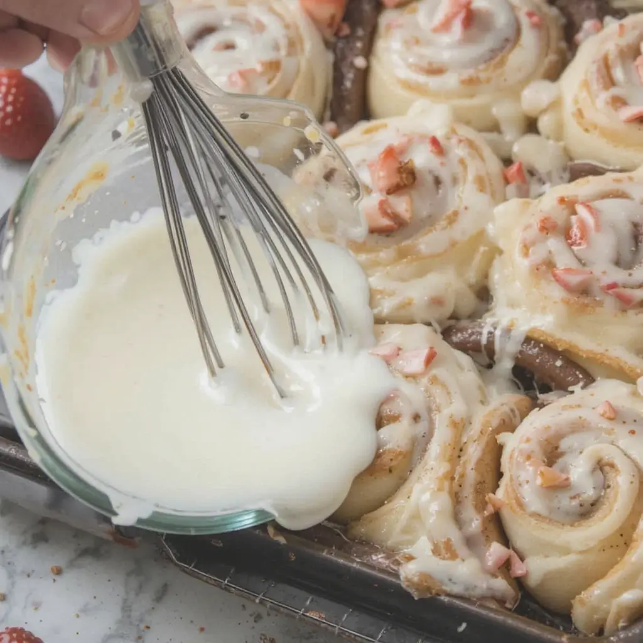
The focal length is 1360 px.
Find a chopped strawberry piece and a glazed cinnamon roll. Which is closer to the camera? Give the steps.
Chopped strawberry piece: pixel (391, 171), depth ≈ 56.8 cm
Glazed cinnamon roll: pixel (437, 473), depth ≈ 51.2 cm
Comparison: 51.2 < 56.8
Closer: glazed cinnamon roll
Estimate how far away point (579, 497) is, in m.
0.49
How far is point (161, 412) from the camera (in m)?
0.53
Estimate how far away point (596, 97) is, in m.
0.58
